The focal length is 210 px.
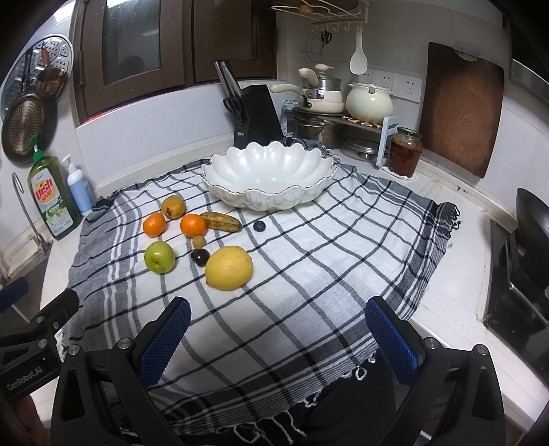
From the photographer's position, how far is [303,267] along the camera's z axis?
0.298 meters

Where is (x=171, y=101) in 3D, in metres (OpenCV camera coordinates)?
(-0.324, -0.408, 0.487)

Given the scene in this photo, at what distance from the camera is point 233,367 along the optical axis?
194mm

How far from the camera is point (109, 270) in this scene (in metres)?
0.280

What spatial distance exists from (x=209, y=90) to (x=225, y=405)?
2.525ft

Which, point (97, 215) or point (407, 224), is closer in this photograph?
point (407, 224)

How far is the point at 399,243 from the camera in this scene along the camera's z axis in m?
0.332

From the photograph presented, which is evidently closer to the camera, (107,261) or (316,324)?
(316,324)

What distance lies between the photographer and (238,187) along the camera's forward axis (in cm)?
47.1

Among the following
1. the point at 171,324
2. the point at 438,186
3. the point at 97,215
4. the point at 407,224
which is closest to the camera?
the point at 171,324

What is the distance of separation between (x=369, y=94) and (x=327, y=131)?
0.205 metres

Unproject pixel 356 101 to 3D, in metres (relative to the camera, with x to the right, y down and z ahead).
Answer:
(0.249, -0.424, 0.536)

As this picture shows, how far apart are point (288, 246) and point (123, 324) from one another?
277 mm

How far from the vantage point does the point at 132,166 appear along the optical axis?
515mm

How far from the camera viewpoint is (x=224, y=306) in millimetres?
250

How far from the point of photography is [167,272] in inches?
11.35

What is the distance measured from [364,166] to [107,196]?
81.0cm
